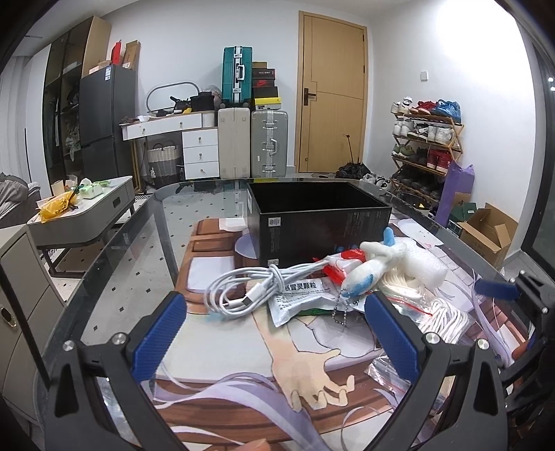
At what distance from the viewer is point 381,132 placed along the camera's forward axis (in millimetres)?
2161

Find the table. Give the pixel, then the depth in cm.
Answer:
(114,264), 26.0 cm

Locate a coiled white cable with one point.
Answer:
[243, 288]

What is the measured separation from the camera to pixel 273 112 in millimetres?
1735

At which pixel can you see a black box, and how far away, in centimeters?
(319, 222), 23.2 centimeters

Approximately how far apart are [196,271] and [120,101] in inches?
92.56

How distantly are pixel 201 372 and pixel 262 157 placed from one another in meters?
1.965

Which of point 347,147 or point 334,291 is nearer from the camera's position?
point 334,291

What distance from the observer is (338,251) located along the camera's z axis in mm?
260

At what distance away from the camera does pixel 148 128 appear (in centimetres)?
158.0

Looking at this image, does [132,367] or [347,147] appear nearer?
[132,367]

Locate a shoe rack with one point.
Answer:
(427, 146)

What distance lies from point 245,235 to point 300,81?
2.444 metres

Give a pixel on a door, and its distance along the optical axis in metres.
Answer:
[333,94], 2.135 metres

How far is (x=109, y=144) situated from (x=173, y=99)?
789mm

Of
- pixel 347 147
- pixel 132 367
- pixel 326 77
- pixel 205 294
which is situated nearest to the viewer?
pixel 132 367

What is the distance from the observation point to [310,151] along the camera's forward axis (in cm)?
246.2

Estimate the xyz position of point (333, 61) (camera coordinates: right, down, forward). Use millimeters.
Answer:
(691, -2047, 1918)

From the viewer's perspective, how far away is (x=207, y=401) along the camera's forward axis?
0.110m

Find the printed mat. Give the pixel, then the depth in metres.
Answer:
(312, 361), 0.147 metres

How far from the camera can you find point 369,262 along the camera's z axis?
181mm

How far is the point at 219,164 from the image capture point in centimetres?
191.6

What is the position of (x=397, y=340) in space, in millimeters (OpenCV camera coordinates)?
(52, 47, 72)
